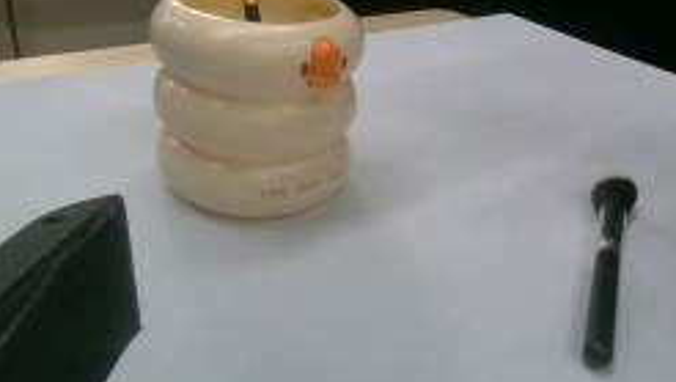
(1) need distance the holder at pixel [254, 97] to the brush at pixel [603, 267]
Roughly is fine.
Solution: 18 cm
(2) what depth is the point at [655, 28] at
Roughly is fine.
Solution: 103 cm
(3) How far are the point at [78, 45] and the point at [655, 28] from each other? Roughly is fine.
Solution: 131 cm
(4) Work out whether the point at [463, 221] or the point at [78, 45] is the more distant one.
Solution: The point at [78, 45]
(5) what is distance of the holder at pixel [254, 97] to the camera
Roughly is fine.
Solution: 26 cm
(6) quick q: the brush at pixel [603, 267] under 49 cm from the cam? Return a boolean.
Solution: True
(7) Can you tell how far the point at [127, 6] is from the camera? Roughly is fine.
Solution: 155 cm
(8) Need to know how much deeper the point at [534, 212] is than the point at [427, 328]. Roughly is fine.
Solution: 8 cm
